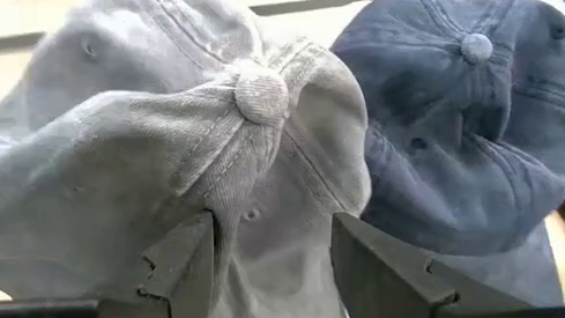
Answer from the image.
width (the top button @ (x=475, y=43)):
16 millimetres
closer to viewer the hat @ (x=179, y=112) vs the top button @ (x=475, y=43):
The hat
